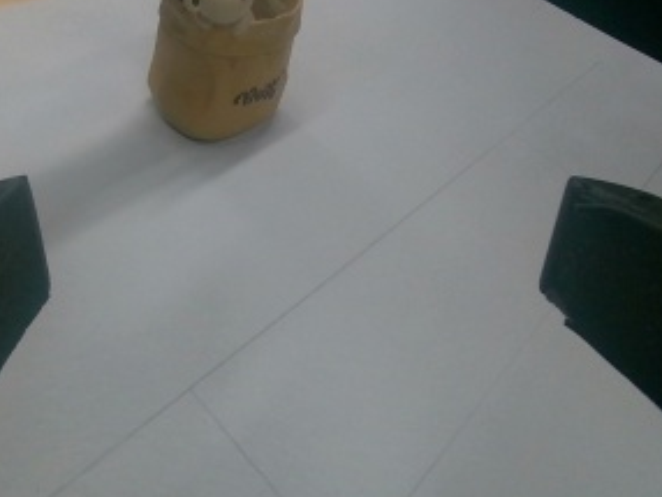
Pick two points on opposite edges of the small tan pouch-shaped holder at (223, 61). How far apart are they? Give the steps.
Physical size ≈ 7.4 cm
Opposite edges: (156, 44), (287, 58)
Apparent size = √((287 - 156)² + (58 - 44)²) = 132 px
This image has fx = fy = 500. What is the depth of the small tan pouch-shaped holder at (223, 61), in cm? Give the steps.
Distance = focal length · physical size / apparent size = 500 · 7.4 / 132 = 28.0 cm
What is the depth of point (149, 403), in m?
0.21
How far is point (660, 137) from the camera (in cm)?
40.6
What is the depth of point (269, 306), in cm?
24.7
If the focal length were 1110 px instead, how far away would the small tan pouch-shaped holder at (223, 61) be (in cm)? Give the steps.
Distance = focal length · physical size / apparent size = 1110 · 7.4 / 132 = 62.2 cm
